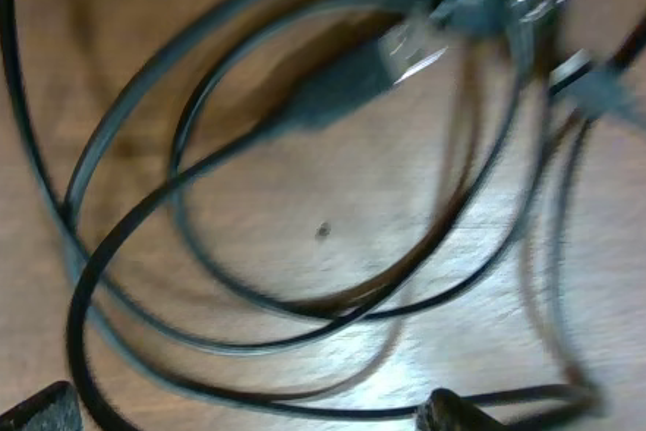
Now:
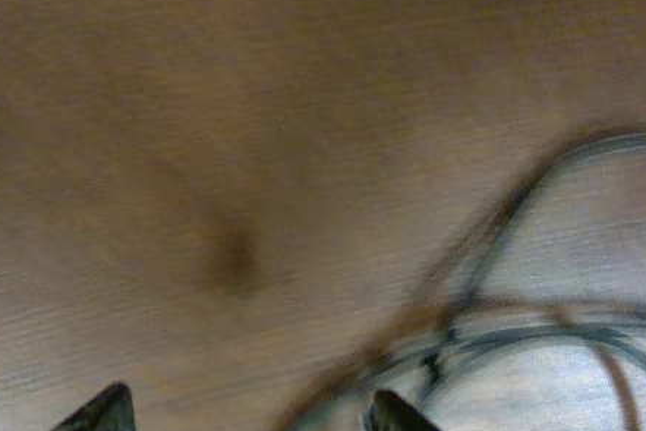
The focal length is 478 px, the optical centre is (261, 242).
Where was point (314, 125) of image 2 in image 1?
out of view
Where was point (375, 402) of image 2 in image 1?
on the gripper
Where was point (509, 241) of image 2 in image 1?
out of view
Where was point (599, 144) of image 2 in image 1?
out of view
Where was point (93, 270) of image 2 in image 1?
out of view
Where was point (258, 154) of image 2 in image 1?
out of view
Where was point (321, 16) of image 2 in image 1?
out of view
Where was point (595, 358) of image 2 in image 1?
out of view
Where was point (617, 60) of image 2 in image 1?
out of view
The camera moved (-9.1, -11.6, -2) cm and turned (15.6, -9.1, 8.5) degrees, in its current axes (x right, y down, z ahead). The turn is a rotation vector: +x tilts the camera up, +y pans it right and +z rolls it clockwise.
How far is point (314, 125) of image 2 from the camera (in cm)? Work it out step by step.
Match in image 1: out of view, so can't triangulate
Depth by eye ≈ 12.0 cm
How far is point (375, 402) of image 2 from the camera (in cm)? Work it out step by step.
Match in image 1: it moves with the camera, so can't triangulate
Depth by eye ≈ 9.2 cm
